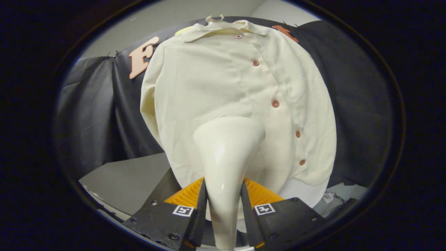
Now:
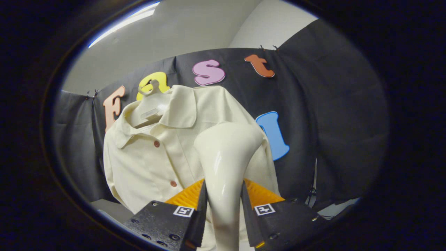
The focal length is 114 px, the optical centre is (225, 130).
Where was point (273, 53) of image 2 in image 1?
[294, 29]
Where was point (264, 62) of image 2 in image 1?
[288, 31]
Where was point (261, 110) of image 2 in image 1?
hidden
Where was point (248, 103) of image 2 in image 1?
hidden
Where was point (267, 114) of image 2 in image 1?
hidden
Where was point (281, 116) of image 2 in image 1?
hidden
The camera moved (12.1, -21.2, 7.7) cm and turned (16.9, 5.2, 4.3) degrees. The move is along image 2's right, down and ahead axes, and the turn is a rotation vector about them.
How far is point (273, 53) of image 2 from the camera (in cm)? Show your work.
In image 1: (294, 29)
Lens distortion: too large to triangulate
Depth ≈ 70.9 cm
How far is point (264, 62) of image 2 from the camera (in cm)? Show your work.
In image 1: (288, 31)
Lens distortion: too large to triangulate
Depth ≈ 66.1 cm
